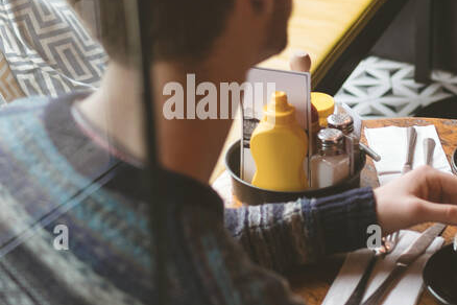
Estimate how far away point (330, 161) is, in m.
1.604
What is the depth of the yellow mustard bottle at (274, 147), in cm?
156.7
